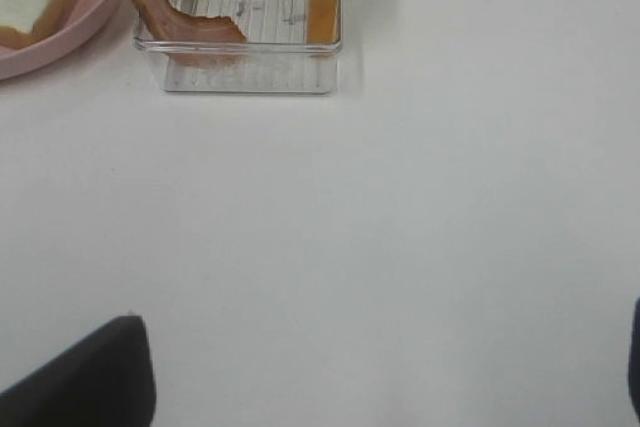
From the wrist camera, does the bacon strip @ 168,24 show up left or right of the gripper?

From what I can see, left.

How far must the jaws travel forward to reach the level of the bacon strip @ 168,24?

34.3cm ahead.

